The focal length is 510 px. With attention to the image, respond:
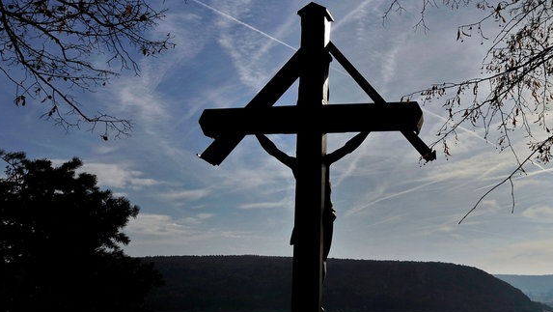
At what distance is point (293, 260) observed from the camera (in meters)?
4.34

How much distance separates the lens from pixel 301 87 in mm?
4673

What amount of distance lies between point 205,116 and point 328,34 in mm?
1432

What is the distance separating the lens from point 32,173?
19333 mm

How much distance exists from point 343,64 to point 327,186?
3.73 feet

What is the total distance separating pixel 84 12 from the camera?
23.5 feet

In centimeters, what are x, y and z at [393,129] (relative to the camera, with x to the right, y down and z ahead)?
(101, -22, 434)

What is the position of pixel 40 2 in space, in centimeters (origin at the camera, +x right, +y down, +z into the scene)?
(-319, -208, 697)

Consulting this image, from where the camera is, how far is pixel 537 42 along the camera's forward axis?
7.39 metres

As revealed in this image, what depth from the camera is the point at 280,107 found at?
4.65 m

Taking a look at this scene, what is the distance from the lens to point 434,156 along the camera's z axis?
4.37 meters

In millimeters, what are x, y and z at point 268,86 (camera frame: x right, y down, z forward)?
(-72, -657, 4799)

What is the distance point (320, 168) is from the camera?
4401 millimetres

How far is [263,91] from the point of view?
4802 mm
